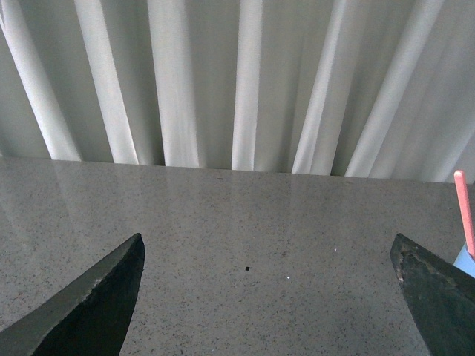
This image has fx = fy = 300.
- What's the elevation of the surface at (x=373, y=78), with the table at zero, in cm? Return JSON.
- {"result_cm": 21.2}
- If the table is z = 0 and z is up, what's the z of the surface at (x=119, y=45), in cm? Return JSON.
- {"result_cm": 26.1}
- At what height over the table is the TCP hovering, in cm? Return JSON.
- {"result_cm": 25.8}
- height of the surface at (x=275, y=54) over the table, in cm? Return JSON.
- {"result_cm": 25.1}
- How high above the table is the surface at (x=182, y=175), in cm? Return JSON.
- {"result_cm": 0.0}
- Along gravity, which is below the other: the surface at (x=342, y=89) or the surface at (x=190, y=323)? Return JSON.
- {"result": "surface at (x=190, y=323)"}
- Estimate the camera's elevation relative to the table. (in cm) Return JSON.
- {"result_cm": 32.8}
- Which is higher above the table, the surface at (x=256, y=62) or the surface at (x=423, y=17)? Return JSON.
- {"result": "surface at (x=423, y=17)"}
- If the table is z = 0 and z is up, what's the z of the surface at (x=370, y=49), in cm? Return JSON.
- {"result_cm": 26.5}
